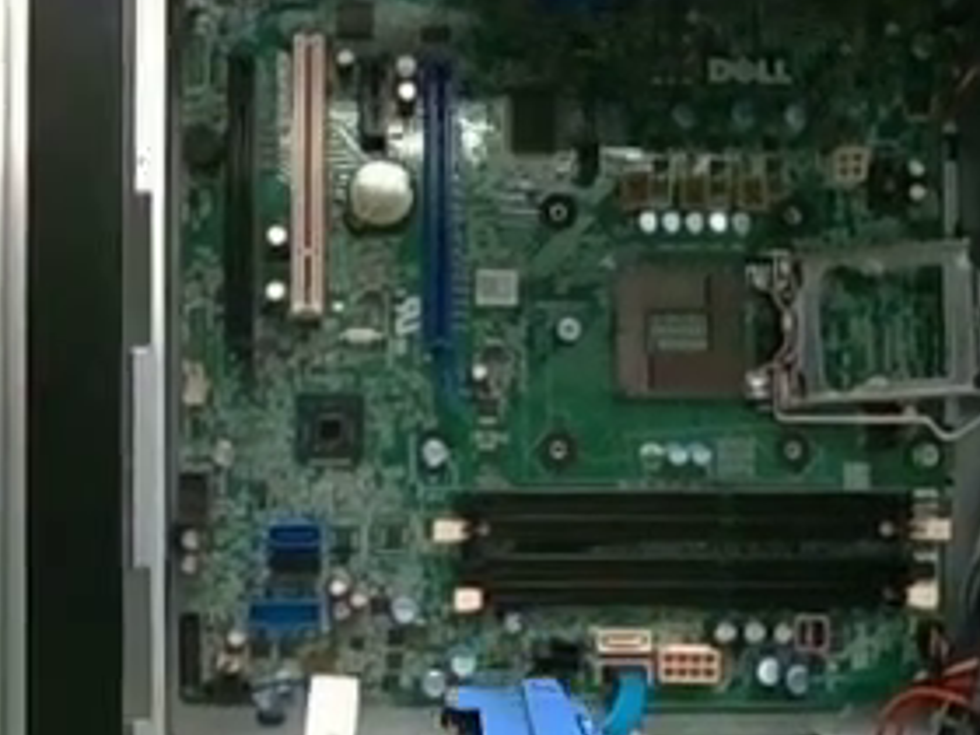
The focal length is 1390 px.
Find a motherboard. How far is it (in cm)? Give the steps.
Location: (579, 313)
Endpoints: (582, 12), (582, 687)
Size in the image = 687 − 12 = 675 px
Physical size ≈ 21.3 cm
Depth = focal length × physical size / size in the image = 1390 × 21.3 / 675 = 43.9 cm
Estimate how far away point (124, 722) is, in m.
0.279
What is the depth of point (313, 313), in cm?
42.4
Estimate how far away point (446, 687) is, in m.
0.434
